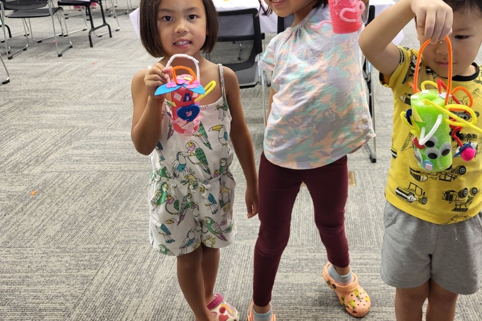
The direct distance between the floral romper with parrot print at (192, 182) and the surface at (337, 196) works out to 0.34 meters.
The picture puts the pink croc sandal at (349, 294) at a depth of 1.41 meters.
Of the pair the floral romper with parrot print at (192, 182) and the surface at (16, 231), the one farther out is the surface at (16, 231).
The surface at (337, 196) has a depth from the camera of 1.22 meters.
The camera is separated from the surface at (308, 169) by 1.15 meters.
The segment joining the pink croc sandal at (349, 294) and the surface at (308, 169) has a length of 0.46 meters.
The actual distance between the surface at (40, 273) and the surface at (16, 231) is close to 0.28 meters.
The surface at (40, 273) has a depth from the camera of 1.57 meters.
